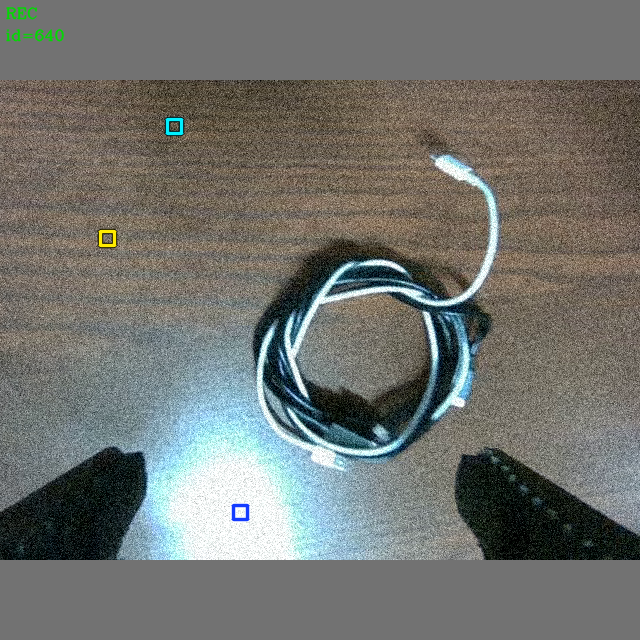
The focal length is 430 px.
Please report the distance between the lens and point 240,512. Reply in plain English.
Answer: Depth: 0.264 m.
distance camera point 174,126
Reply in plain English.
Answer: Around 0.221 m.
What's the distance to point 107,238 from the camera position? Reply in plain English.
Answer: Somewhere near 0.220 m.
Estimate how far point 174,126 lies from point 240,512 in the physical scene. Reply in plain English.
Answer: ~0.225 m
